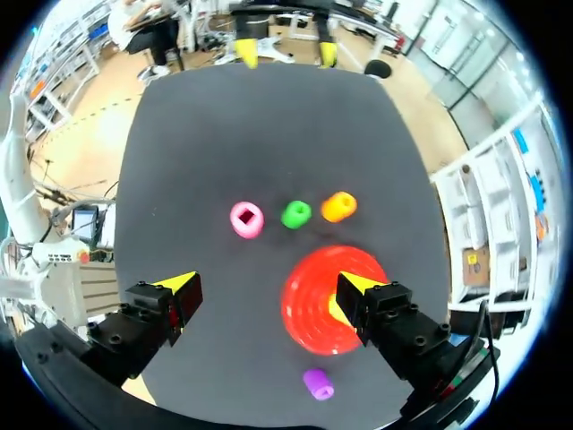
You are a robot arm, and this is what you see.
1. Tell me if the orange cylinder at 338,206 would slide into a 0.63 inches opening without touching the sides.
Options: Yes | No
No
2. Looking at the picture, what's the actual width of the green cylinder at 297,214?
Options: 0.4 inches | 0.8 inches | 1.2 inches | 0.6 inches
1.2 inches
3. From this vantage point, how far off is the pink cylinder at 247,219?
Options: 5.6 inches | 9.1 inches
9.1 inches
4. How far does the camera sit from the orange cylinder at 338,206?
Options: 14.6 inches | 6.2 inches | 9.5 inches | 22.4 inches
9.5 inches
